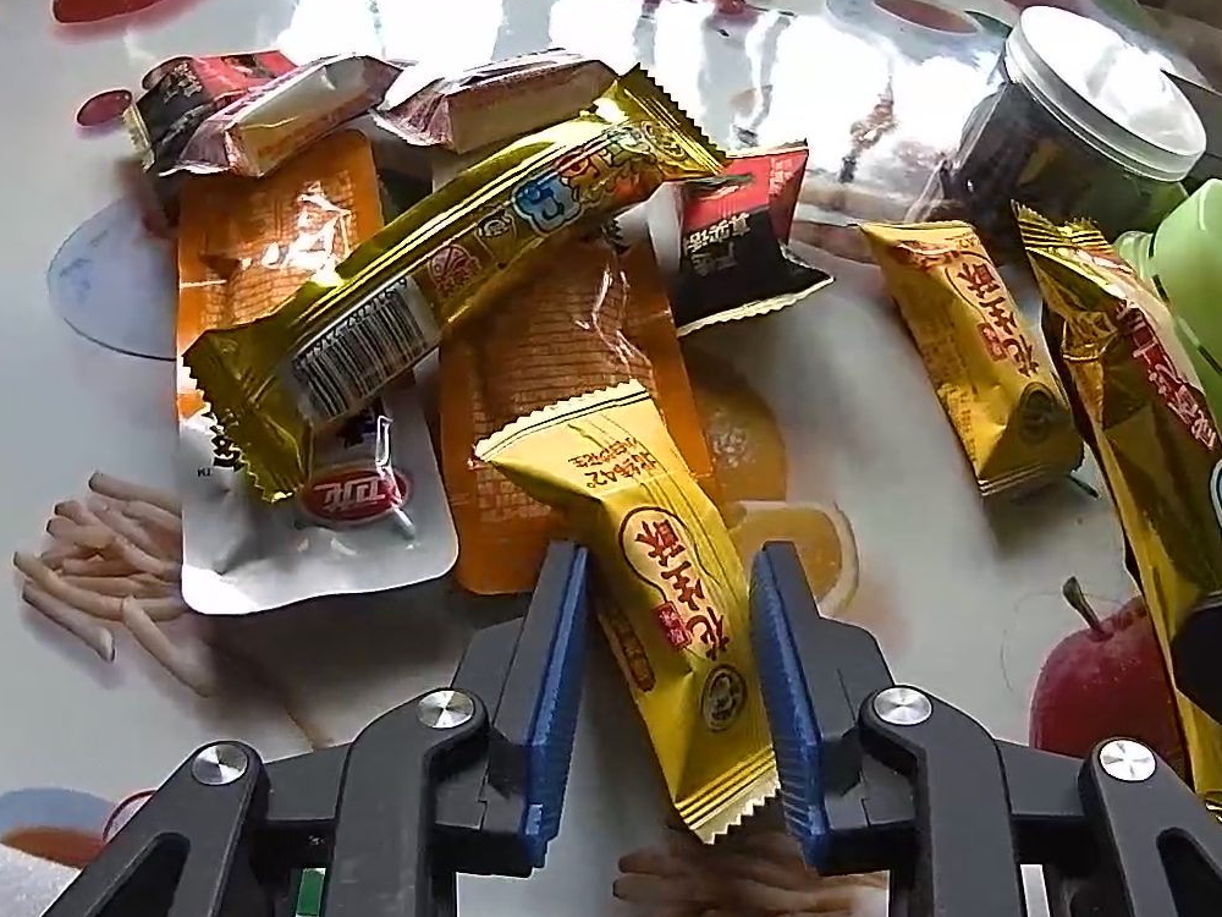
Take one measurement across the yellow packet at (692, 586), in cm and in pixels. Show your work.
Physical span ≈ 2.6 cm
Opposite edges: (606, 635), (739, 560)
Span in the image = √((739 − 606)² + (635 − 560)²) = 153 px
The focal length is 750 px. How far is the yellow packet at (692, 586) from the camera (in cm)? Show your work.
Depth = focal length × physical span / span in the image = 750 × 2.6 / 153 = 12.7 cm
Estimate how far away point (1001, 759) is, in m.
0.067
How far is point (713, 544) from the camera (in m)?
0.126
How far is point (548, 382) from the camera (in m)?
0.151
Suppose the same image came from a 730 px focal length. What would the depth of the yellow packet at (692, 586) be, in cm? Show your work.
Depth = focal length × physical span / span in the image = 730 × 2.6 / 153 = 12.4 cm
